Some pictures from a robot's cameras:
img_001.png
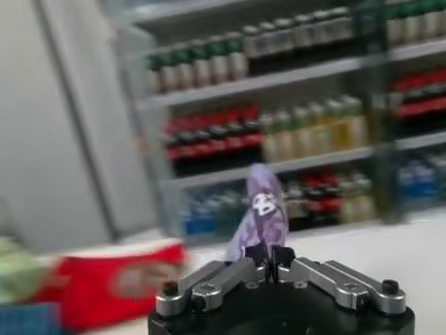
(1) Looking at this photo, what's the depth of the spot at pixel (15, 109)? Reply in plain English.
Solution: Estimated at 2.14 m.
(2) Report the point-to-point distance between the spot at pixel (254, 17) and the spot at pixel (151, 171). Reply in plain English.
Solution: Around 0.85 m.
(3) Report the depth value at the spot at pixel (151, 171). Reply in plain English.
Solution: That's 1.42 m.
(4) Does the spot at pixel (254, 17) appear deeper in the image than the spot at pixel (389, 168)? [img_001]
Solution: yes
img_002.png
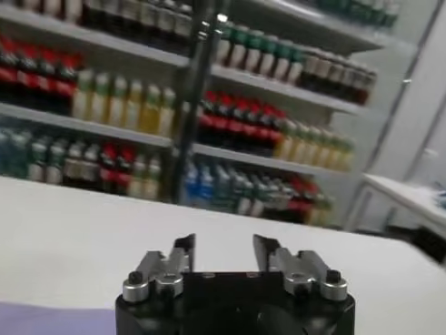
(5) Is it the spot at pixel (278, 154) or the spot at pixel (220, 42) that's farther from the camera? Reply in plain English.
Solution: The spot at pixel (278, 154) is the farther one.
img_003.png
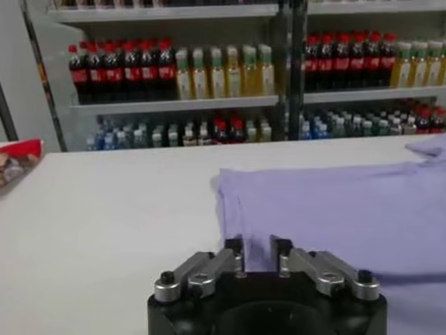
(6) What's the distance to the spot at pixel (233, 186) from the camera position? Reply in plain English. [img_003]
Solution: Close to 0.42 m.
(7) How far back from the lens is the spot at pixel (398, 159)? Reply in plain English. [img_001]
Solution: Looks like 1.26 m.
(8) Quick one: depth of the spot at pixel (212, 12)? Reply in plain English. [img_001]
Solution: Approximately 1.42 m.
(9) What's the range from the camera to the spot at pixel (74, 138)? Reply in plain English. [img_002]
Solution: Approximately 1.44 m.
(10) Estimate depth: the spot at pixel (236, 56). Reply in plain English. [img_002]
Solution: 1.35 m or so.
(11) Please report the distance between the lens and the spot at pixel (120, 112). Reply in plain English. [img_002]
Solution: Somewhere near 1.29 m.
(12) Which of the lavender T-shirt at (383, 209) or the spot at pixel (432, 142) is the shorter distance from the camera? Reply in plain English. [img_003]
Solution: The lavender T-shirt at (383, 209) is closest.
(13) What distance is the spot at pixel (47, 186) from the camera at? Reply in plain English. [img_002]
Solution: 0.54 m.
